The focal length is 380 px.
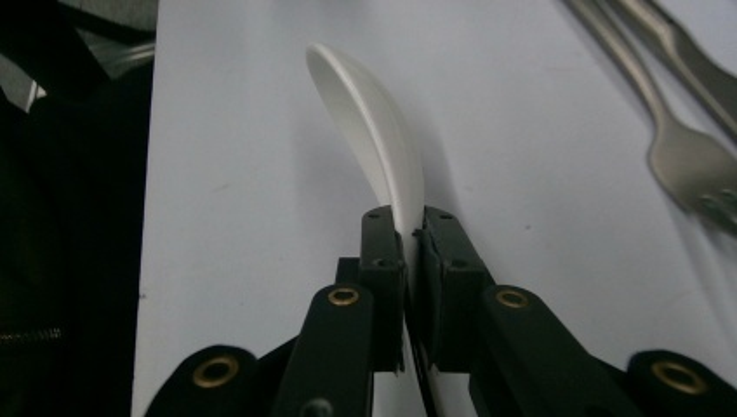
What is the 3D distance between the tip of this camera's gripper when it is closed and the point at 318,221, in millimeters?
29

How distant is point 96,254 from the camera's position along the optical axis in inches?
6.60

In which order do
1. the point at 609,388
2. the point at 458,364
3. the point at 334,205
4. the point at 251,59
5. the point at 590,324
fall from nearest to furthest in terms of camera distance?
1. the point at 609,388
2. the point at 458,364
3. the point at 590,324
4. the point at 334,205
5. the point at 251,59

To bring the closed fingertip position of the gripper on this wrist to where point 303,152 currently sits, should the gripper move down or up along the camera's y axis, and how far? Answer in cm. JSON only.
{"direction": "up", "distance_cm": 2.7}

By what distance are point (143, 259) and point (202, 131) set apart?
0.05m

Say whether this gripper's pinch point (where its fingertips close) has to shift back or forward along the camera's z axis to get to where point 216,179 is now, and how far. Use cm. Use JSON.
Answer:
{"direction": "forward", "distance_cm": 2.6}

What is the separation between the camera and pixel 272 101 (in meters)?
0.15

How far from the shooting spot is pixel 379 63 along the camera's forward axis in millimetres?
149

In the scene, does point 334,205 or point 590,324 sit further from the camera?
point 334,205

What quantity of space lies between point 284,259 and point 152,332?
0.155ft

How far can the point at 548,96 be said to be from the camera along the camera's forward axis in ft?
0.44

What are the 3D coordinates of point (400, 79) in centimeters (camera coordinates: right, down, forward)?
(1.3, -5.0, 14.5)

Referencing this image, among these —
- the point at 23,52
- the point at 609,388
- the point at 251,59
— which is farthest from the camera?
the point at 23,52

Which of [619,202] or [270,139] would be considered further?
[270,139]

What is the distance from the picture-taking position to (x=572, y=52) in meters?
0.14

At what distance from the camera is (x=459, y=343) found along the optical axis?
0.07m

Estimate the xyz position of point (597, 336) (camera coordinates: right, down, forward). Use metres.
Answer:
(0.062, 0.035, 0.102)

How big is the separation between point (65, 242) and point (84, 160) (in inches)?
1.95

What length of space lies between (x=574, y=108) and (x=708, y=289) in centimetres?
6.7

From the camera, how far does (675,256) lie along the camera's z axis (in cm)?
10.7

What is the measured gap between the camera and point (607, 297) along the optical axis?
10.5 centimetres

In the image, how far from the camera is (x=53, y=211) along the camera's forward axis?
174 millimetres

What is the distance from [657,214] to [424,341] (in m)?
0.09

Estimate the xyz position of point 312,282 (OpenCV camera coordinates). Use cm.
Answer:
(-1.8, 2.3, 11.9)

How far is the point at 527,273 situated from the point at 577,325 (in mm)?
19

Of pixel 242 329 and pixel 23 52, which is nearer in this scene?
pixel 242 329

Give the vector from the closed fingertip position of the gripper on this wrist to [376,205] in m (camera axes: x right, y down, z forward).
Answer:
(-0.006, -0.007, 0.002)
